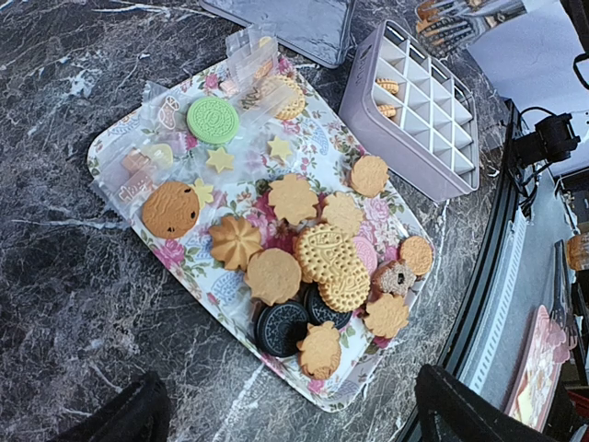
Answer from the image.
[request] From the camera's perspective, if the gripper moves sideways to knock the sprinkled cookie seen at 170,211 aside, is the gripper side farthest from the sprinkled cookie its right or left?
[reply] right
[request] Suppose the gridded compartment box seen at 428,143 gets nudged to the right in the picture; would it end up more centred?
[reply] no
